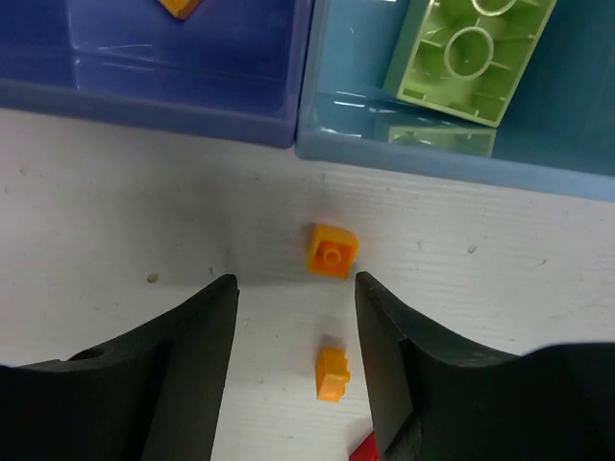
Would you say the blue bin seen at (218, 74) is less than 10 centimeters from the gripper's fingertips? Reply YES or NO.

YES

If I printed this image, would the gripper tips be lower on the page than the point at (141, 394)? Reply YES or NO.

NO

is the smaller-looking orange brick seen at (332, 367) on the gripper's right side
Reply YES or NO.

YES

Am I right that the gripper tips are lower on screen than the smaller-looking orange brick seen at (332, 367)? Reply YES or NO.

NO

